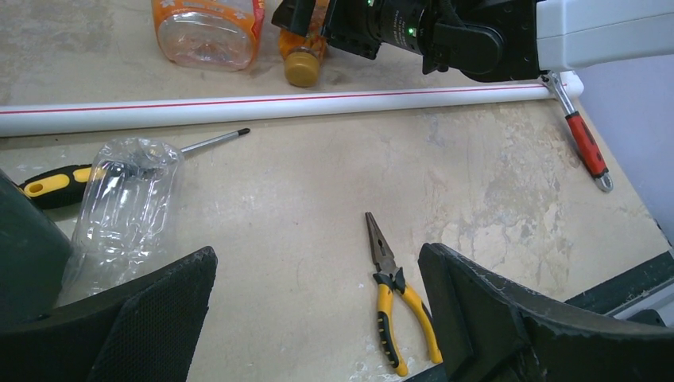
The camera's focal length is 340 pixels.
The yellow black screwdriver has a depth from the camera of 273 millimeters.
